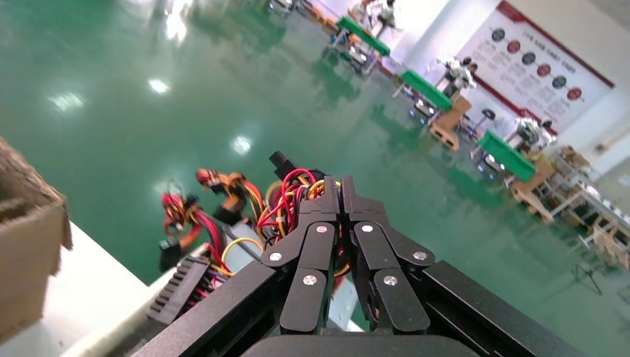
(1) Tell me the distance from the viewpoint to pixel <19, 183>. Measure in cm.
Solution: Looks like 39.3cm.
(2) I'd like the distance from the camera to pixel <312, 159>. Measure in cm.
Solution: Approximately 272.2cm.
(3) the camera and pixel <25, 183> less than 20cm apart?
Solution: No
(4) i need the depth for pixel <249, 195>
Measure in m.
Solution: 0.473m, roughly.
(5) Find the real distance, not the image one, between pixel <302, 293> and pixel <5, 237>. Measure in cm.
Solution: roughly 40.5cm
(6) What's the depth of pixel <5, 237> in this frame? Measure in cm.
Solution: 33.3cm from the camera.
